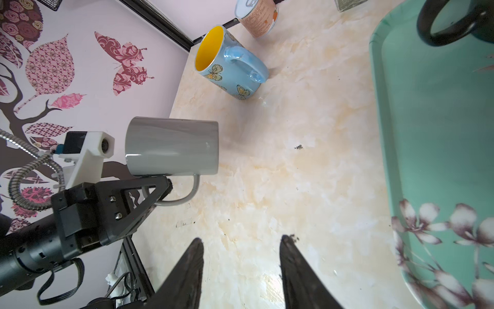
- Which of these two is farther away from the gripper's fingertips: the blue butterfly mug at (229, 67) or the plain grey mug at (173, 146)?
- The blue butterfly mug
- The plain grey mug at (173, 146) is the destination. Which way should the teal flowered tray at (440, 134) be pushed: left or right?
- Left
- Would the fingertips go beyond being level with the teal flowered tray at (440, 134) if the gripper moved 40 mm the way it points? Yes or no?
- No
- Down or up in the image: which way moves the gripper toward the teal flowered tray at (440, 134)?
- Up
